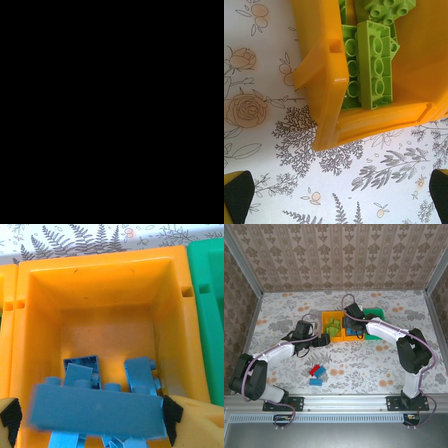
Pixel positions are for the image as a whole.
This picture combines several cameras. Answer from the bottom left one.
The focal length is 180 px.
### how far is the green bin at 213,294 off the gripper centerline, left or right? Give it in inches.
Just about 3.0in right.

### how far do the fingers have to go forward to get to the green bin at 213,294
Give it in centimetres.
Approximately 4.1cm.

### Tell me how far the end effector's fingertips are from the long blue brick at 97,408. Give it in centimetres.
That's about 0.4cm.

